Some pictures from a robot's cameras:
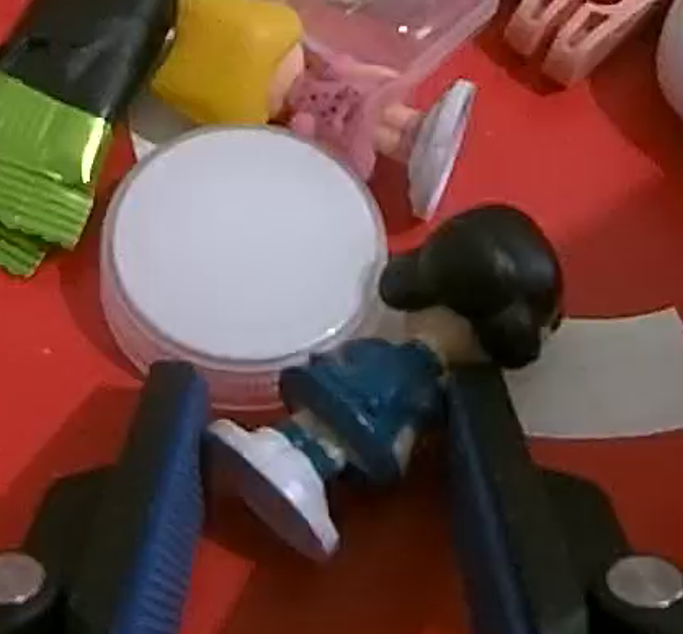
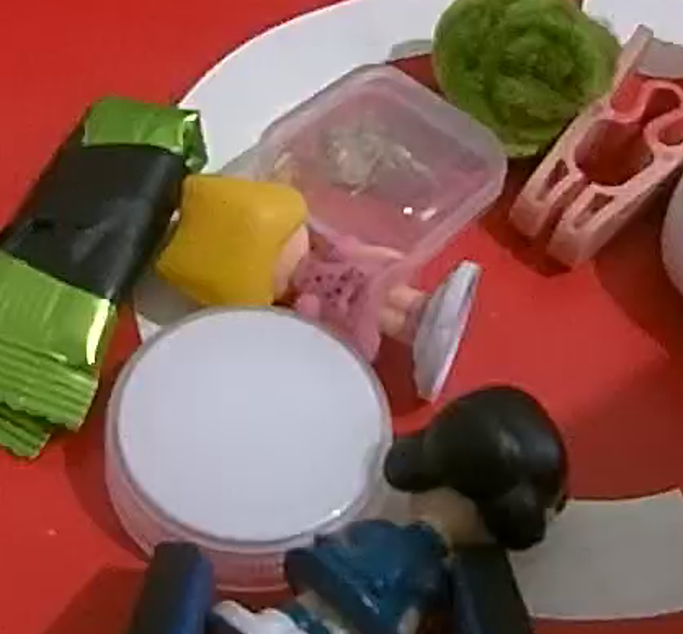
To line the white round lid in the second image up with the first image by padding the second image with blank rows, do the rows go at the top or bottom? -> Bottom
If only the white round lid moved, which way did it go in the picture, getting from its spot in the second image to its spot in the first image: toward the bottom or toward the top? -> Toward the top
